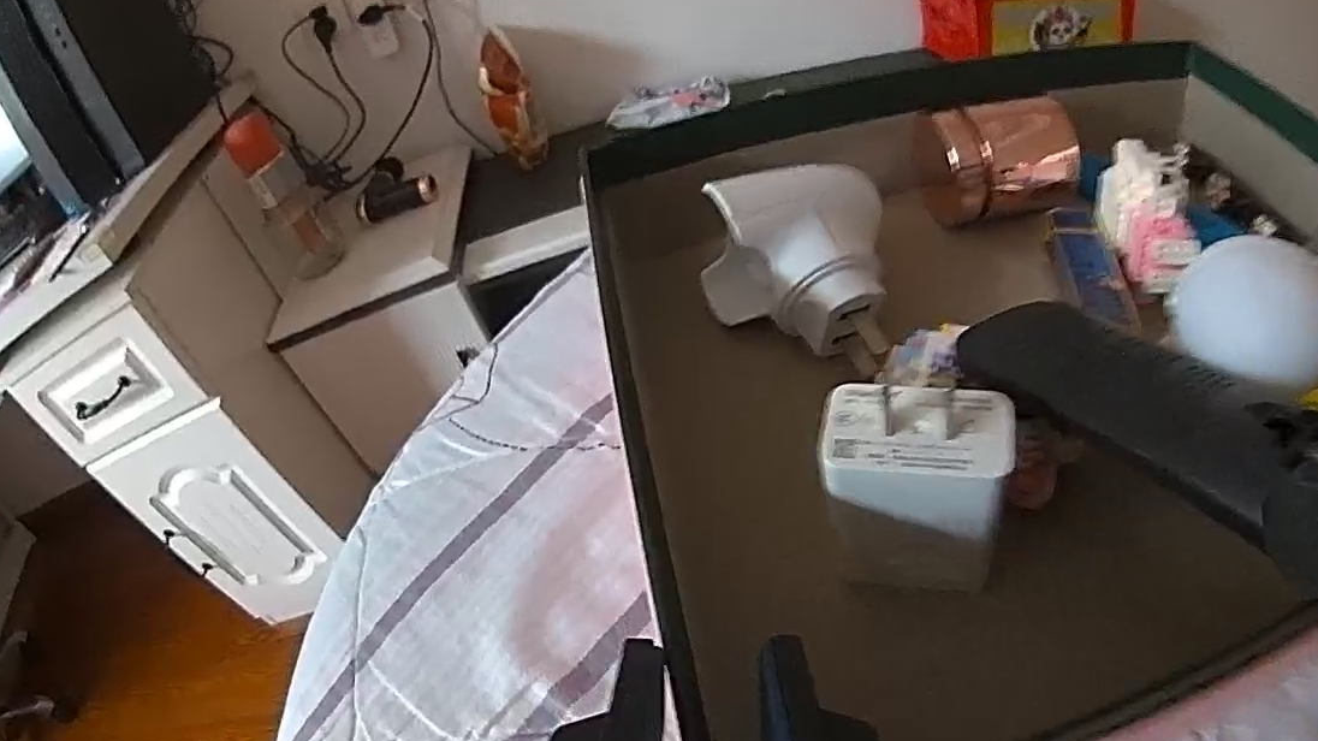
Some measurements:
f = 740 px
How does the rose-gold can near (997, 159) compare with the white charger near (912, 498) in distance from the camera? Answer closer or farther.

farther

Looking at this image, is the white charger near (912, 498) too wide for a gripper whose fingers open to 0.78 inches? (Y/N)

Y

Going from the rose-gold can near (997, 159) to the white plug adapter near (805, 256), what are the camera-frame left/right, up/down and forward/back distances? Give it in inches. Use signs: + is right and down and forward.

[-2.9, +1.8, -0.8]

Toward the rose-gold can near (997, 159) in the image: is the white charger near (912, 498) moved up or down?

up

